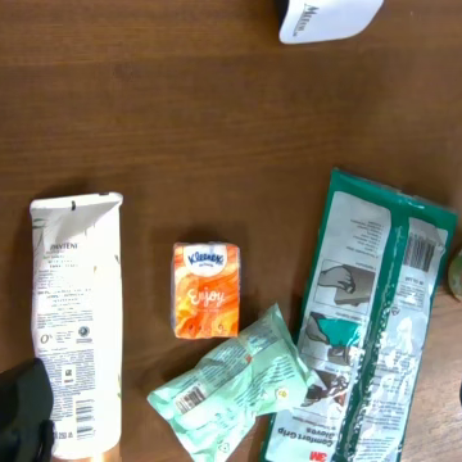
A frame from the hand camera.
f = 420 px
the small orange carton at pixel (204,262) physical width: 2 inches
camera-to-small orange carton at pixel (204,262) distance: 13 inches
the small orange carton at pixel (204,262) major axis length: 3 inches
